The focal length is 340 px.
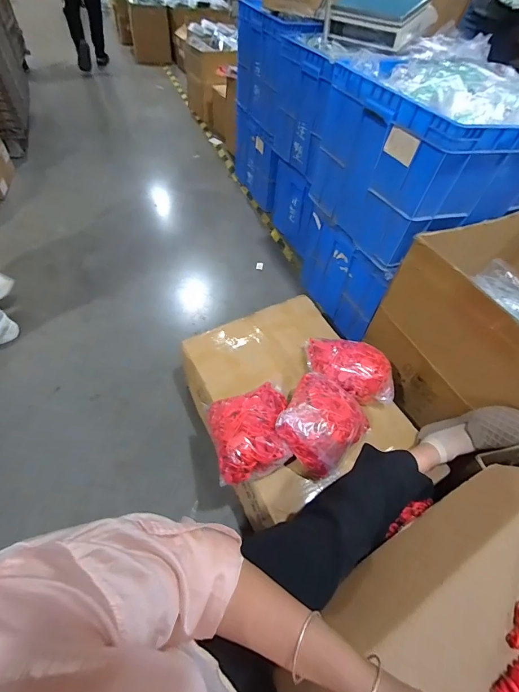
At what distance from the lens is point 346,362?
0.862 metres

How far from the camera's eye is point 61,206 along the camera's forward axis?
1.861m

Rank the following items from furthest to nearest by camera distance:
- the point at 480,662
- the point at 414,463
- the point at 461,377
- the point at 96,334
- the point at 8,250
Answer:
the point at 8,250, the point at 96,334, the point at 461,377, the point at 414,463, the point at 480,662

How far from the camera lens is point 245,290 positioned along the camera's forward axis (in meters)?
1.697

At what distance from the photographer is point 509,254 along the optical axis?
125.6 centimetres

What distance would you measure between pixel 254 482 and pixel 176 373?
0.540 metres

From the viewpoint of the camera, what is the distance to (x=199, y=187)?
2.169 m

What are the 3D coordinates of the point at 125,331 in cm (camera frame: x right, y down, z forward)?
(-50.3, -5.6, 127.8)

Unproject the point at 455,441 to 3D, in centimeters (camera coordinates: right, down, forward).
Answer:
(46.3, 22.5, 80.4)

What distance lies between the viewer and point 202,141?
2.442 m

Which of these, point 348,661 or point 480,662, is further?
point 480,662

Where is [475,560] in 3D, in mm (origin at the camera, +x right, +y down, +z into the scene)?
(344, 342, 542)

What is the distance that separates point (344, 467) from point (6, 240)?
1.876m

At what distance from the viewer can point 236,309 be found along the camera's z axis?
1718mm

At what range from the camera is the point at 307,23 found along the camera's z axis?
52.49 inches

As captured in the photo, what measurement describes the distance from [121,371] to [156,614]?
1.064 m

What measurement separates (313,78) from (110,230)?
1156 millimetres

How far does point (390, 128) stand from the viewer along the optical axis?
860 mm

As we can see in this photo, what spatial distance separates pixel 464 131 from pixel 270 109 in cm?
110.7

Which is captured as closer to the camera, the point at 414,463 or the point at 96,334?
the point at 414,463

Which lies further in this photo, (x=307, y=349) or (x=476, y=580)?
(x=307, y=349)

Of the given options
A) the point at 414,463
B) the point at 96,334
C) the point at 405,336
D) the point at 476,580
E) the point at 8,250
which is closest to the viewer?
the point at 476,580

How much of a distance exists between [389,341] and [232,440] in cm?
67.8
